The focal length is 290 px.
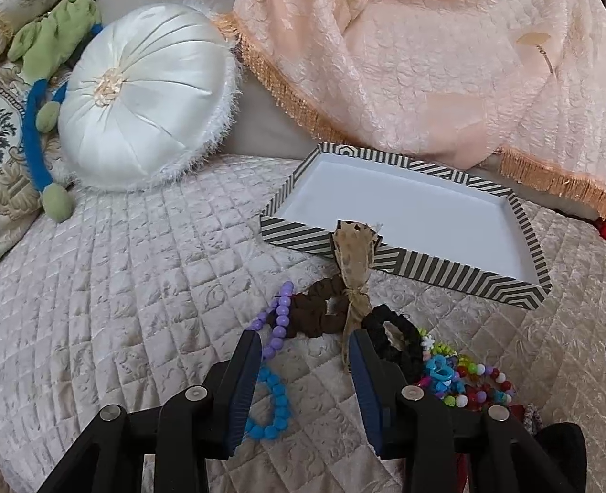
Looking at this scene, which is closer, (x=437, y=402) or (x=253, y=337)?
(x=437, y=402)

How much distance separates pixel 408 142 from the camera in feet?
1.34

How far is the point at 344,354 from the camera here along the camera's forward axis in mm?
222

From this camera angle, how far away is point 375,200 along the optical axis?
0.40 m

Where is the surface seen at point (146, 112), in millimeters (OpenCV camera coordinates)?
(-238, -207, 369)

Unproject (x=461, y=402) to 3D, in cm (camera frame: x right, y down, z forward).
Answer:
(11.3, 10.9, 16.5)

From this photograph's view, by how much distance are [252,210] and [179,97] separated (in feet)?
0.69

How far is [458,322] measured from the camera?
247 millimetres

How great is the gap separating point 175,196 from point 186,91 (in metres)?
0.16

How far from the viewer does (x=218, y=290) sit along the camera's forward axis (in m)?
0.28

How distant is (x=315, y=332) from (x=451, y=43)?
49.9cm

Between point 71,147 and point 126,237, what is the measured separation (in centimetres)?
26.1

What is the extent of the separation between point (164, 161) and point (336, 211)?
270mm

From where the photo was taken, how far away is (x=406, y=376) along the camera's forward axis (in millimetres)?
190

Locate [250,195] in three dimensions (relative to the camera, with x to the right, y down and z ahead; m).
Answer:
(-0.075, -0.073, 0.413)

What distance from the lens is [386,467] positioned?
0.496ft

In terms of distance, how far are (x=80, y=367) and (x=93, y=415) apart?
53 mm

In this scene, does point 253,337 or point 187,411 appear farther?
point 253,337

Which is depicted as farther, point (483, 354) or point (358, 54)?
point (358, 54)

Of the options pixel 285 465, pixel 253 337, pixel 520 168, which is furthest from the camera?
pixel 520 168

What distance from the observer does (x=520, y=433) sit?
0.05 metres

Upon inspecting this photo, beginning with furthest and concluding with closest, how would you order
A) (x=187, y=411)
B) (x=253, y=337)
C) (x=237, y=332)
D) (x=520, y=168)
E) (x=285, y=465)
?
(x=520, y=168), (x=237, y=332), (x=285, y=465), (x=253, y=337), (x=187, y=411)

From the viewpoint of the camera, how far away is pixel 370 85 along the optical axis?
423 mm
